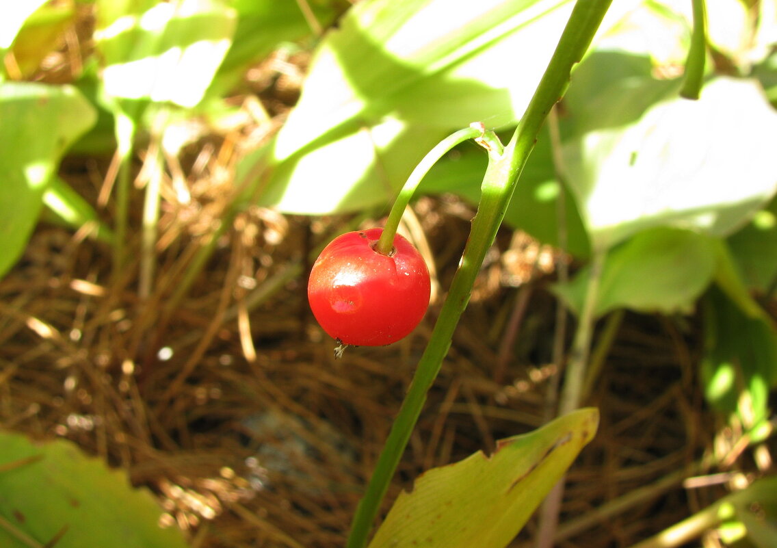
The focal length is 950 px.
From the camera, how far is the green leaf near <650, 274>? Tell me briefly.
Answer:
11.9 centimetres, roughly.
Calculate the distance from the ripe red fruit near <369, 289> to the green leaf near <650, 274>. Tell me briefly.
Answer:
The distance is about 6.2 centimetres.
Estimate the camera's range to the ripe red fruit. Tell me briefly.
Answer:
Estimated at 6.7 centimetres.
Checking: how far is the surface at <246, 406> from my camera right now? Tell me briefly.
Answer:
Roughly 13.3 centimetres from the viewpoint.
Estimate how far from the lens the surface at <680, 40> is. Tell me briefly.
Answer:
About 13.2 centimetres from the camera.
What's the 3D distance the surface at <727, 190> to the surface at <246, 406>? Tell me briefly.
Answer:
About 7.0 centimetres.
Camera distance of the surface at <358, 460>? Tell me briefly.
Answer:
12.8 centimetres or so.
